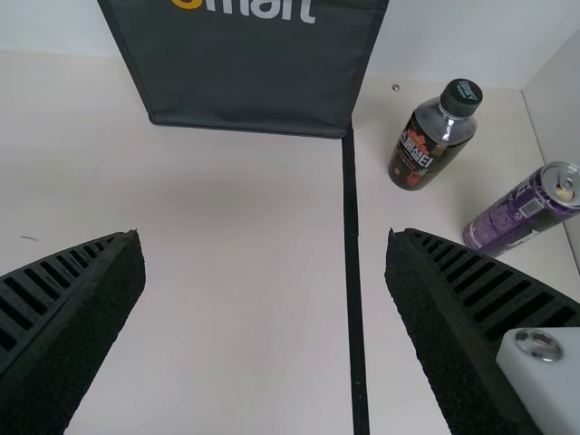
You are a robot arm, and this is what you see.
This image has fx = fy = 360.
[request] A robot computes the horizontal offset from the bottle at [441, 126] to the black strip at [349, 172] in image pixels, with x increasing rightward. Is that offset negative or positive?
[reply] negative
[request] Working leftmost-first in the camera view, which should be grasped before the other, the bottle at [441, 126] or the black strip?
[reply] the black strip
